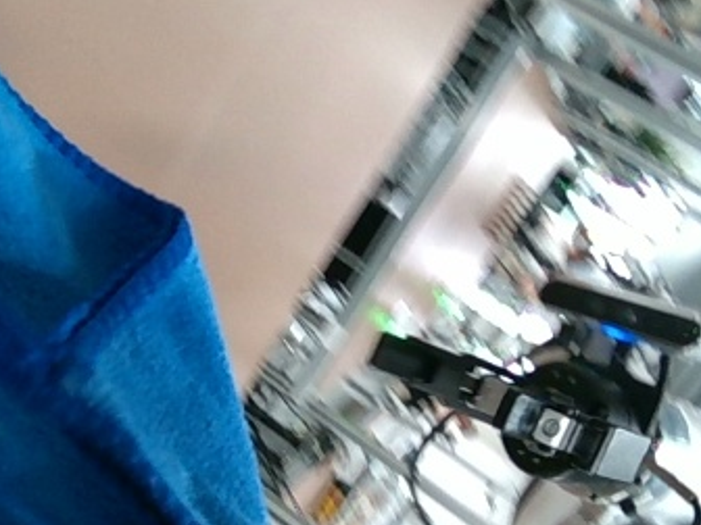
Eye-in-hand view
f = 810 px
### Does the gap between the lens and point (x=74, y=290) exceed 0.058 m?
yes

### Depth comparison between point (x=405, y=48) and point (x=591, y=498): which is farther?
point (x=405, y=48)

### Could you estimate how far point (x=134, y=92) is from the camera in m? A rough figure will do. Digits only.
0.77

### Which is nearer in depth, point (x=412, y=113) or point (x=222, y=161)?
point (x=222, y=161)

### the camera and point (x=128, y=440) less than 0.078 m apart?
no

